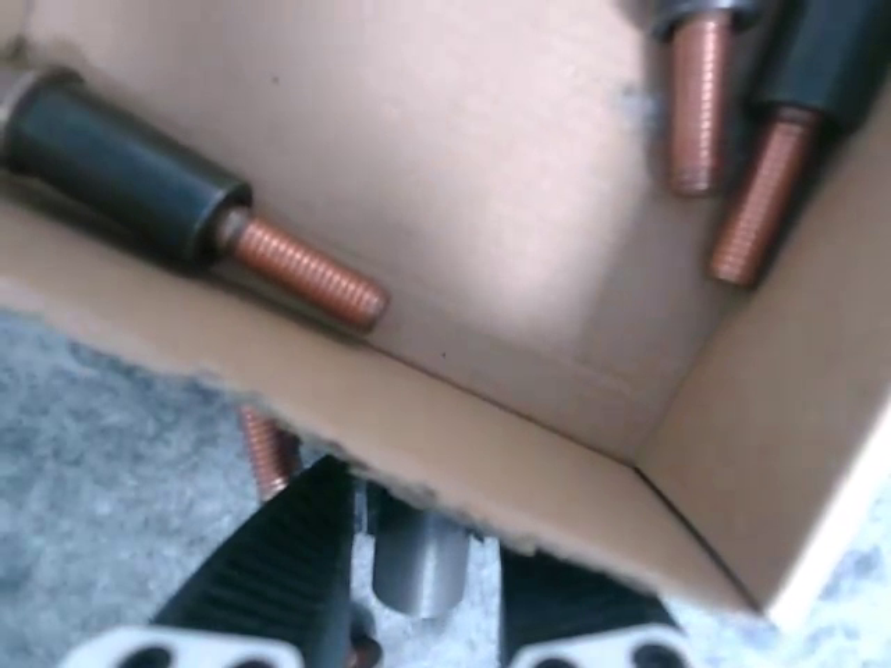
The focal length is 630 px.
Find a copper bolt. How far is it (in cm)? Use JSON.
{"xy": [749, 230], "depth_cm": 11.7}
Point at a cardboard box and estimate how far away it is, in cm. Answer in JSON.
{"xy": [655, 425], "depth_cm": 13.4}
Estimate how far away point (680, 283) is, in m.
0.130
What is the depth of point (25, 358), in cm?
13.8
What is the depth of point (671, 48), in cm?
12.5
